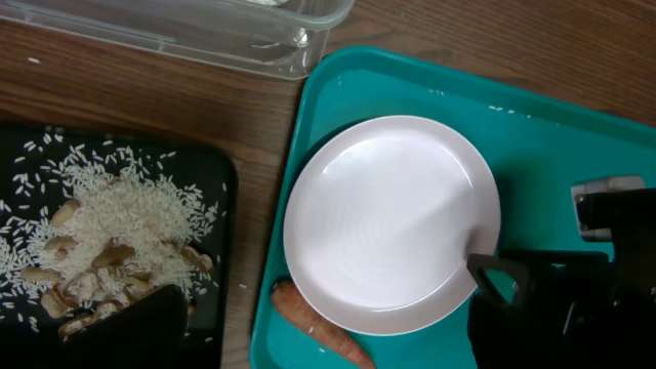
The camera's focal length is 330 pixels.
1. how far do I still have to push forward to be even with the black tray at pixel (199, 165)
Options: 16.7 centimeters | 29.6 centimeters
16.7 centimeters
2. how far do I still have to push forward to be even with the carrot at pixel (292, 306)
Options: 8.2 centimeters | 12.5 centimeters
12.5 centimeters
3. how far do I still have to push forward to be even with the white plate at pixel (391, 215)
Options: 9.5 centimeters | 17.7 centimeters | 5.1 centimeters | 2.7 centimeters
17.7 centimeters
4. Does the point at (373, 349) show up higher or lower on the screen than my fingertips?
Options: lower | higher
lower
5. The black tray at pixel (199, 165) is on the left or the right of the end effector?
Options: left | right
left
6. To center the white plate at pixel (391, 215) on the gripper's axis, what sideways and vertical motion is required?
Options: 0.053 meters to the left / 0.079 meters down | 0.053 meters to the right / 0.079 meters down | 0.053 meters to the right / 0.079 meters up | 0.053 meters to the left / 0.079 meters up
0.053 meters to the right / 0.079 meters down
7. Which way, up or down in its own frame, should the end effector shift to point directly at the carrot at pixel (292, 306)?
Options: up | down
down
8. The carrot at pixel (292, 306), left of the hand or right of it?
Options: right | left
left
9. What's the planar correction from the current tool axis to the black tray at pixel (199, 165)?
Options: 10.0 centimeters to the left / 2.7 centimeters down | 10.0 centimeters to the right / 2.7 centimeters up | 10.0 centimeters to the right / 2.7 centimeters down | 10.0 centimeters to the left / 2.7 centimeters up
10.0 centimeters to the left / 2.7 centimeters down
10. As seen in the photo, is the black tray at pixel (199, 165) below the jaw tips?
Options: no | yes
no
